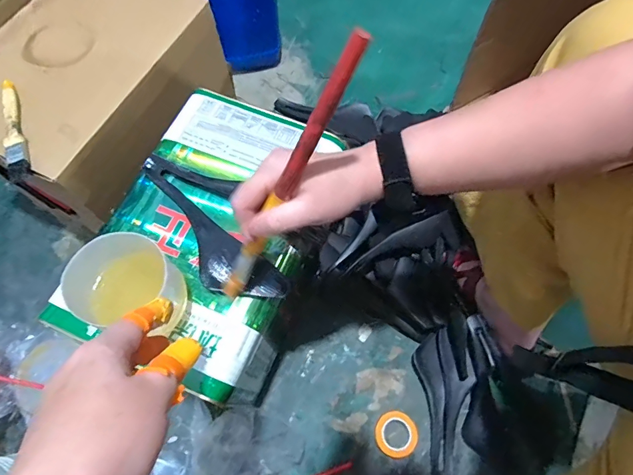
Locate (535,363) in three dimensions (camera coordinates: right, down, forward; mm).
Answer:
(335, 192, 603)

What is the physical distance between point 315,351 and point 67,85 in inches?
20.46

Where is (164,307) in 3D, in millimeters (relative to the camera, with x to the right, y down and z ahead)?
(-110, 50, 285)

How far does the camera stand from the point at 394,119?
771mm

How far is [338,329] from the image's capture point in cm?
64.8

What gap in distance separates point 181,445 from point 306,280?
0.956 ft

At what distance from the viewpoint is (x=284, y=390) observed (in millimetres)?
610

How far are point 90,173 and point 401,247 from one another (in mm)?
465

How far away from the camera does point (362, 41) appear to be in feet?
0.713

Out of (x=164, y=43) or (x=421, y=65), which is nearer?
(x=164, y=43)

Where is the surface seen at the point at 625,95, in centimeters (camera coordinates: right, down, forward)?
(19.2, -8.8, 24.5)

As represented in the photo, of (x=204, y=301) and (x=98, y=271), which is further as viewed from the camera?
(x=204, y=301)

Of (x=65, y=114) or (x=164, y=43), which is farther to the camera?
(x=164, y=43)

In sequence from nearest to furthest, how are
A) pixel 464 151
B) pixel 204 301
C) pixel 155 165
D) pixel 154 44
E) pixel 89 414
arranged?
pixel 89 414, pixel 464 151, pixel 204 301, pixel 155 165, pixel 154 44

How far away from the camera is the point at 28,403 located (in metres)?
0.517

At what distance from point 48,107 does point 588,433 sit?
765mm

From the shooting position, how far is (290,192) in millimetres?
305

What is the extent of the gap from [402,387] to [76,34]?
0.702 metres

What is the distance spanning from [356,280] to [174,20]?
47.3 cm

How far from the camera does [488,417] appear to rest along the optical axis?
0.607 metres

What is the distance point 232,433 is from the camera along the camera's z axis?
560 mm

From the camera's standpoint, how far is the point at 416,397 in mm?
606

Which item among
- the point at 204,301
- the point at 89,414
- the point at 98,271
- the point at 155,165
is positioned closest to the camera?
the point at 89,414
